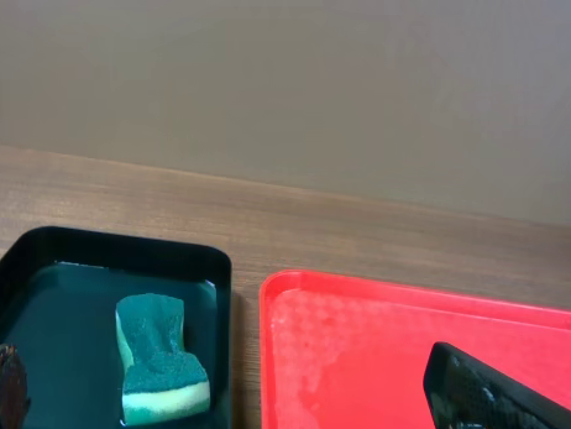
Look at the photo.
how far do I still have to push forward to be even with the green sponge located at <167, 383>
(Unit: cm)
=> 10.9cm along the approach axis.
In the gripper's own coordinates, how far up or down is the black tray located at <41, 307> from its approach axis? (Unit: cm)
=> The up/down offset of the black tray located at <41, 307> from the tool axis, in the gripper's own frame, is 13.6cm down.
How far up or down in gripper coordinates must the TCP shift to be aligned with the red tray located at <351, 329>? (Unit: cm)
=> The up/down offset of the red tray located at <351, 329> from the tool axis, in the gripper's frame, is 17.2cm down.
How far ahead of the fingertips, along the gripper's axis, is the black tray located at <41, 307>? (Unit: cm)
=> Approx. 19.6cm.
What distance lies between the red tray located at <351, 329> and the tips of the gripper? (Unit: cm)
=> 29.4cm away.
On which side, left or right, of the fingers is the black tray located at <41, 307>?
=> Left, as far as I can tell.
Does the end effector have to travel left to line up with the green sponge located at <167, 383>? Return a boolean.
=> true
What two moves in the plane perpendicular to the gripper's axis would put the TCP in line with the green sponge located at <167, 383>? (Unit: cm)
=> It's 3.7cm to the left and 12.7cm down in the gripper's frame.
